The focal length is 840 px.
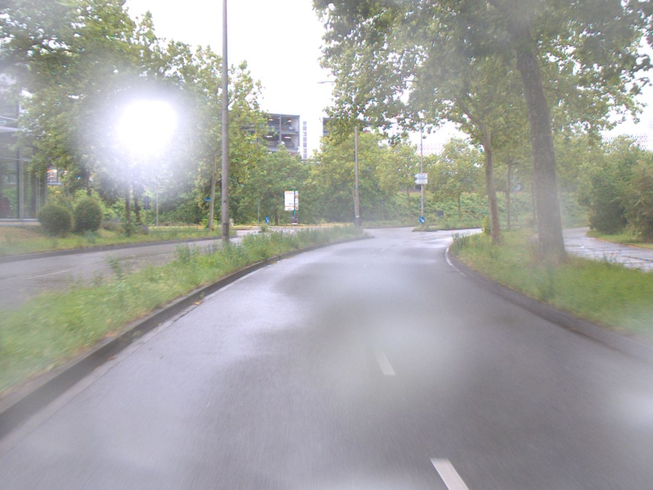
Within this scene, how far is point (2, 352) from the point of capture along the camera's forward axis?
6.89 metres

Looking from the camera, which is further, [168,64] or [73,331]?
[168,64]

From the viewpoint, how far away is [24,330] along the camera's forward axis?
8521 mm

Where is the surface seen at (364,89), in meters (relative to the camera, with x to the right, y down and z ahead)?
(1.59, -6.26, 35.27)

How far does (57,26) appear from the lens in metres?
25.3

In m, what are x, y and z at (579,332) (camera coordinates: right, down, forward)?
(3.50, 1.15, 11.84)

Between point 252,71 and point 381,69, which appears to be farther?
point 252,71

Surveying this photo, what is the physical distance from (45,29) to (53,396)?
2181 cm

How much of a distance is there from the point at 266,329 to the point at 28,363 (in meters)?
4.57

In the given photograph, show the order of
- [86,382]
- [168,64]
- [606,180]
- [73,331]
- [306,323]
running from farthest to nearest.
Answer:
1. [606,180]
2. [168,64]
3. [306,323]
4. [73,331]
5. [86,382]

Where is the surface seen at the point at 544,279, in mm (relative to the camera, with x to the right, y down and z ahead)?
(4537, 676, 17669)

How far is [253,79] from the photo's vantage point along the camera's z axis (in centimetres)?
5498

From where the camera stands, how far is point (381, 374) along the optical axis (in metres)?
8.34

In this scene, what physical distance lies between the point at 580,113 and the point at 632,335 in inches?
951

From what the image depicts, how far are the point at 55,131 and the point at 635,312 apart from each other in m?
31.4

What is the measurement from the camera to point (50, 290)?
11769 millimetres

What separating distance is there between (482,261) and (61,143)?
2210 centimetres

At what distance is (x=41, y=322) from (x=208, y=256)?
1428cm

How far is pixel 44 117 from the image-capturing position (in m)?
40.5

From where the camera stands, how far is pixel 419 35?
2857 centimetres

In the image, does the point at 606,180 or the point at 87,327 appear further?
the point at 606,180

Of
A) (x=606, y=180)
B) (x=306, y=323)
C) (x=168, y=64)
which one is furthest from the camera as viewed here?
(x=606, y=180)

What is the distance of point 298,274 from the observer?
22160mm
